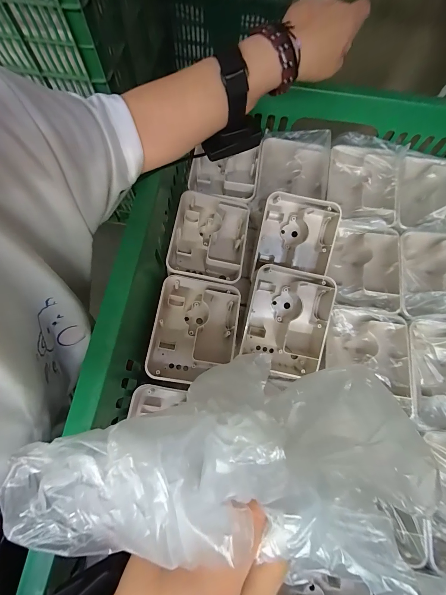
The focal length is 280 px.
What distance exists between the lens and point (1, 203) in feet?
0.583

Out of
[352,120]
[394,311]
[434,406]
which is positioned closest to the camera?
[434,406]

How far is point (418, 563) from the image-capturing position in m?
0.263

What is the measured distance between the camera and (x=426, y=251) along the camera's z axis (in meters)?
0.392

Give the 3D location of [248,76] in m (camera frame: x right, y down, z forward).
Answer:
(0.025, -0.216, 0.272)

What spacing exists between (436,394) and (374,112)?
378 mm

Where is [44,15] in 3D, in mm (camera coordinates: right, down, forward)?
(-326, -515, 501)

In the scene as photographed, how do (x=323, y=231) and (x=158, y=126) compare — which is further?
(x=323, y=231)

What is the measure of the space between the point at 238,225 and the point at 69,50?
20.82 inches

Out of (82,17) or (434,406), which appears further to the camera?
(82,17)

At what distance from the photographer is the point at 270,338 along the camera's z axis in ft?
1.212

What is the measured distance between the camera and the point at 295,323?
375mm

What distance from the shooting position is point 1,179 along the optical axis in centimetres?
17.2

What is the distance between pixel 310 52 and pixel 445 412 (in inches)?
16.21

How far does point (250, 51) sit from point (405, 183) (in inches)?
12.49

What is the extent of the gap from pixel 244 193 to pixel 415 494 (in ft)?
1.243

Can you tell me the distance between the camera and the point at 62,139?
20.5cm

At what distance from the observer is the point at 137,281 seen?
0.356 metres

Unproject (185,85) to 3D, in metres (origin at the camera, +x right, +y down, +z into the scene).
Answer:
(-0.038, -0.213, 0.277)

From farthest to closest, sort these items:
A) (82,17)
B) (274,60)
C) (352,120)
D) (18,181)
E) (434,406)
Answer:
(82,17)
(352,120)
(434,406)
(274,60)
(18,181)

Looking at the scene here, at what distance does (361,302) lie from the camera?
1.210 feet

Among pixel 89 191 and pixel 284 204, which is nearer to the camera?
pixel 89 191

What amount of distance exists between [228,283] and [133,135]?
192 mm
